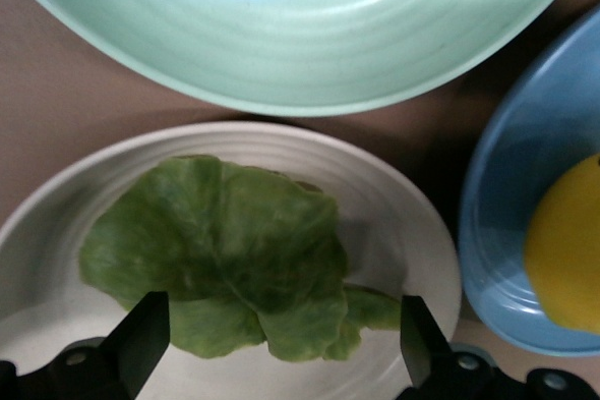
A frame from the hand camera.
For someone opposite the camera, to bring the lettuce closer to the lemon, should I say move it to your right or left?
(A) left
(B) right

(A) left

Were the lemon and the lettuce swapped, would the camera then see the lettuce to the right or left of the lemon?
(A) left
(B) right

(B) right

